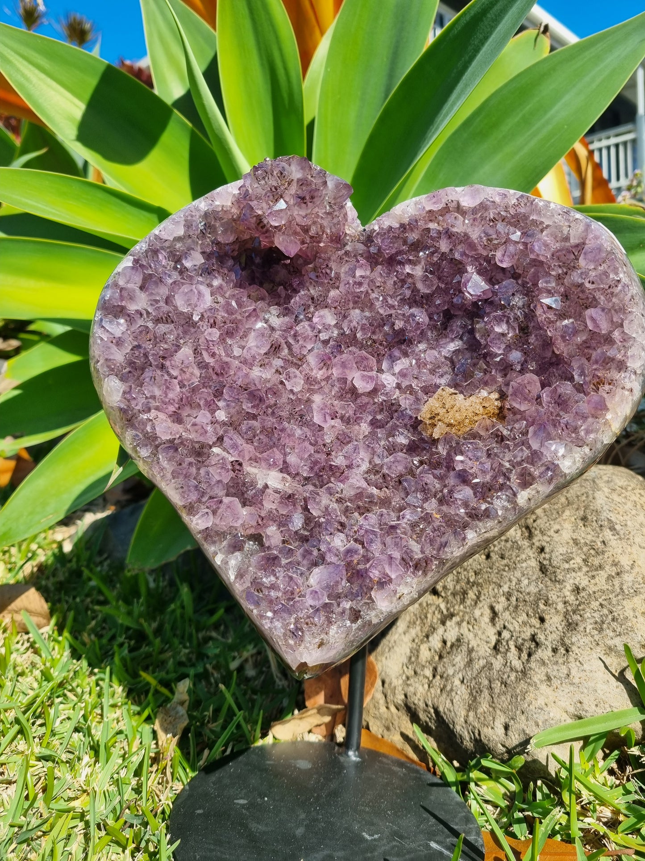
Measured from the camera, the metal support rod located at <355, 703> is 14.1in away.
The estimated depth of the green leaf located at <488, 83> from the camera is 16.6in.
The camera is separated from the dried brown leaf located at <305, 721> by 15.6in.
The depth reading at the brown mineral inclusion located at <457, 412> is 11.8in.
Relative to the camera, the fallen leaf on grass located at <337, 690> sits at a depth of 16.1in.
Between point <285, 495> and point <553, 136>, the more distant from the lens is point <553, 136>.
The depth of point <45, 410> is 17.5in.
